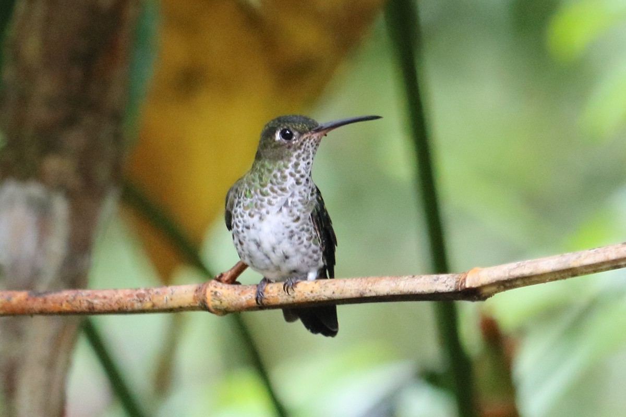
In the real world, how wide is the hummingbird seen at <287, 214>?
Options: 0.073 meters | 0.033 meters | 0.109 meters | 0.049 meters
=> 0.033 meters
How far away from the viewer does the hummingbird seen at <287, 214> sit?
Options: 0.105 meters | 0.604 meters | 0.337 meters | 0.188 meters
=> 0.337 meters
